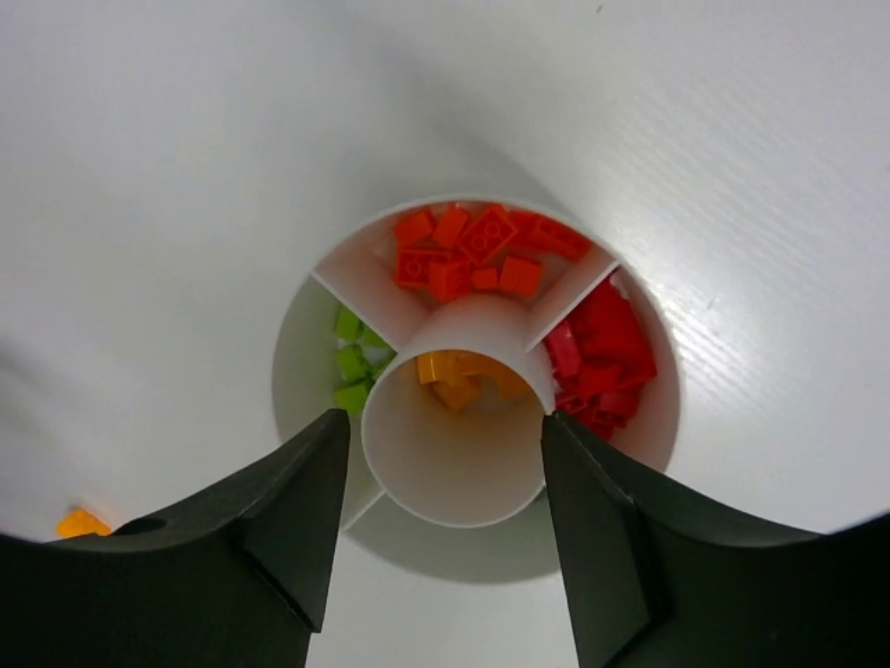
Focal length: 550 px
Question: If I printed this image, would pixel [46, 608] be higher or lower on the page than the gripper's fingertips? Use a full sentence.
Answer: Pixel [46, 608] is lower in the image.

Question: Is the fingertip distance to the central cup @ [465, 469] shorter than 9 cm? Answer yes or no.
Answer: yes

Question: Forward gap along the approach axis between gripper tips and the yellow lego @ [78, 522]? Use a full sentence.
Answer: In the pointing direction, the distance still to close between the jaws and the yellow lego @ [78, 522] is 6.1 cm.

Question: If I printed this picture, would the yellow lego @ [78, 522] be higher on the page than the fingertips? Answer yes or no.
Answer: No.

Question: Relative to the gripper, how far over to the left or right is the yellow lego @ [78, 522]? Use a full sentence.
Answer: The arm's lateral step to align the jaws with the yellow lego @ [78, 522] is 23.9 cm to the left.

